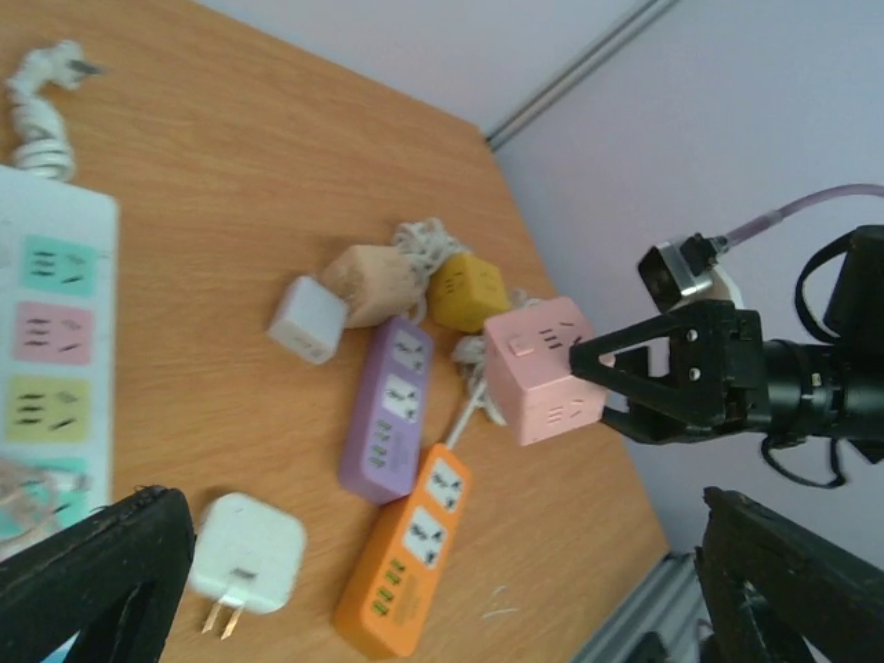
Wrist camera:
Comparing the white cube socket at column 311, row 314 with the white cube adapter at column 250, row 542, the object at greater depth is the white cube socket.
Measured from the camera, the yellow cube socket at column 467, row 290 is 54 cm away.
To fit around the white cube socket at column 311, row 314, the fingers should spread 5 cm.
